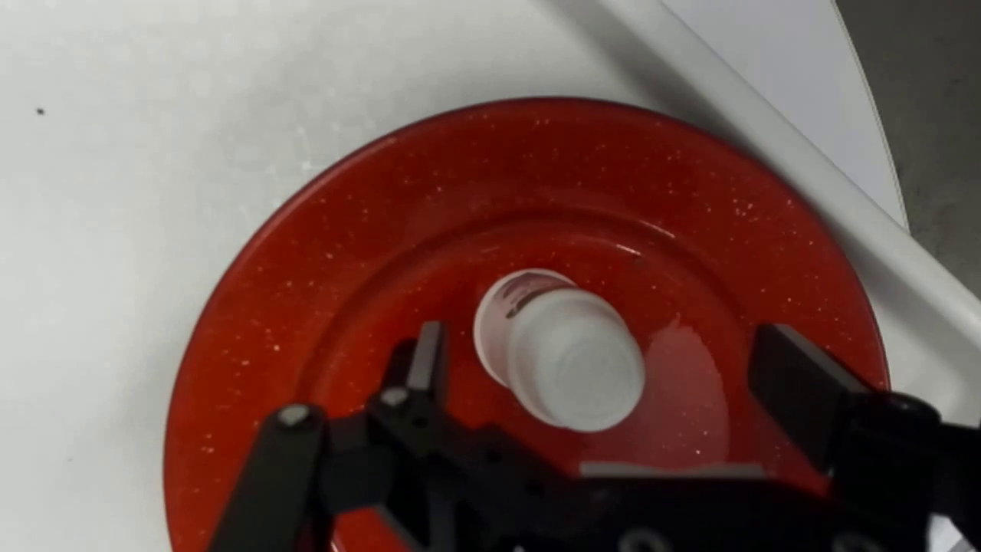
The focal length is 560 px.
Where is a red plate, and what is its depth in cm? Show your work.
Pixel: (577, 186)
Opposite edges: (190, 342), (854, 275)
Apparent size = sqrt((854 - 190)**2 + (342 - 275)**2) = 667 px
Actual size ~ 22.4 cm
Depth = focal length * actual size / apparent size = 560 * 22.4 / 667 = 18.8 cm
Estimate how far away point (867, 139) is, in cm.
21.4
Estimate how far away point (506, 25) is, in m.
0.195
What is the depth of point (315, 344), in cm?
19.4
